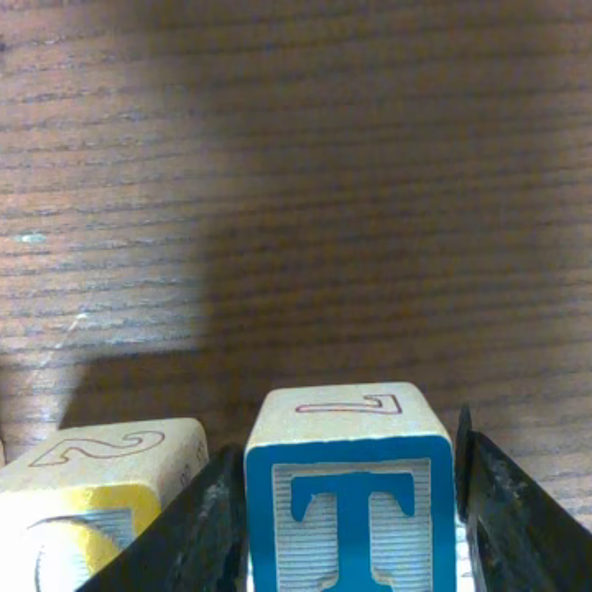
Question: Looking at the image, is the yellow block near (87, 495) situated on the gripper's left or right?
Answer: left

